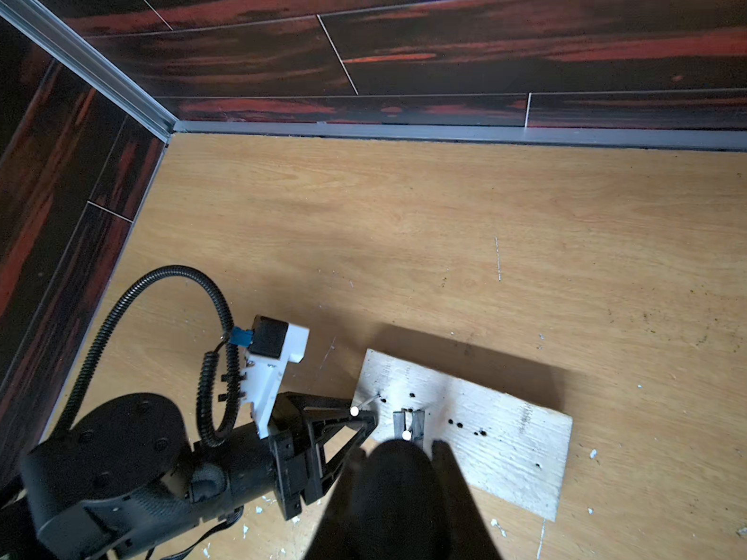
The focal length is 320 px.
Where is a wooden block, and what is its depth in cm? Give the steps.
Position in the image: (510, 439)
Edge pixels: (354, 396), (564, 469)
Span in pixels = √((564 − 354)² + (469 − 396)²) = 222 px
True span ≈ 19.9 cm
Depth = focal length × true span ÷ span in pixels = 320 × 19.9 ÷ 222 = 28.7 cm
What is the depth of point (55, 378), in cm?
56.5
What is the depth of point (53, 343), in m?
0.555
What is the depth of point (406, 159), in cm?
44.3
